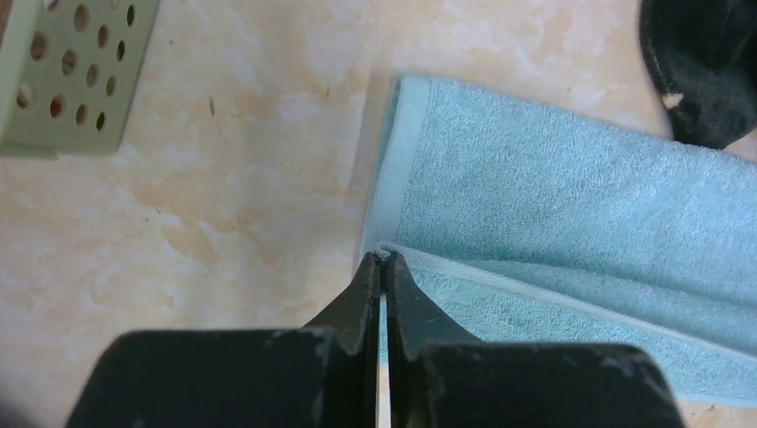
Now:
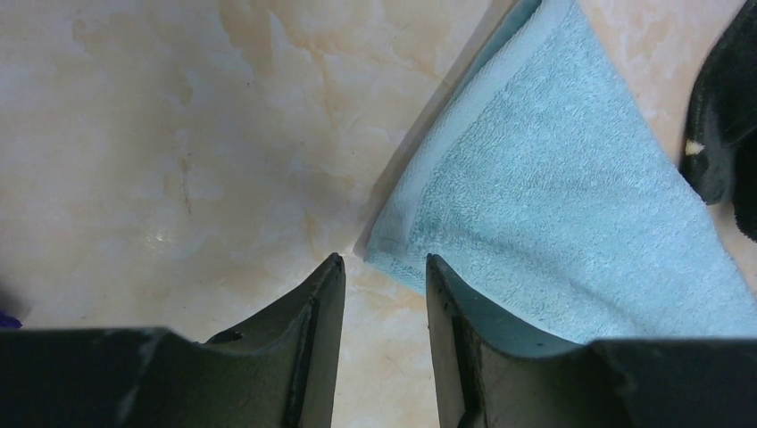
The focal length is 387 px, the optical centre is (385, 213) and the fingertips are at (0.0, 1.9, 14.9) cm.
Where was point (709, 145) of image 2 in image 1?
[692, 88]
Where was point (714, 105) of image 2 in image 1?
[674, 47]
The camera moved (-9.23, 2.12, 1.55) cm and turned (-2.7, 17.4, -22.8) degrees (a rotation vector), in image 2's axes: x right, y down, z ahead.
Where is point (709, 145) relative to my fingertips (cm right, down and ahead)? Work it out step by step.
In image 1: (692, 88)
Lens distortion: small
With the camera's turn undone = (692, 88) rotated by (2.7, -17.4, 22.8) degrees = (560, 179)
Parallax in x = 560 - 709 = -149 px
Pixels from centre = 560 - 385 = 175 px
Depth = (focal length * move right - pixels from centre * move ahead) / parallax = (387 * (-9.23) - 175 * 1.55) / (-149) = (-3572.01 - 271.25) / (-149) = -3843.26 / (-149) = 25.8 cm
Right of the camera: about 22.0 cm
Down from the camera: about -4.6 cm
Offset = (right, down, depth) - fingertips = (22.0, -4.6, 25.8) - (0.0, 1.9, 14.9) = (22.0, -6.5, 10.9) cm
Would closing now pinch that exact spot? no
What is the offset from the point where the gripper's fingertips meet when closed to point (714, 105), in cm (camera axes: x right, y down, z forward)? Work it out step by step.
In image 1: (674, 47)
Lens distortion: small
With the camera's turn undone = (674, 47) rotated by (2.7, -17.4, 22.8) degrees = (561, 141)
Parallax in x = 561 - 714 = -153 px
Pixels from centre = 561 - 385 = 176 px
Depth = (focal length * move right - pixels from centre * move ahead) / parallax = (387 * (-9.23) - 176 * 1.55) / (-153) = (-3572.01 - 272.8) / (-153) = -3844.81 / (-153) = 25.1 cm
Right of the camera: about 21.7 cm
Down from the camera: about -7.1 cm
Offset = (right, down, depth) - fingertips = (21.7, -7.1, 25.1) - (0.0, 1.9, 14.9) = (21.7, -9.0, 10.2) cm
Would closing now pinch that exact spot? no
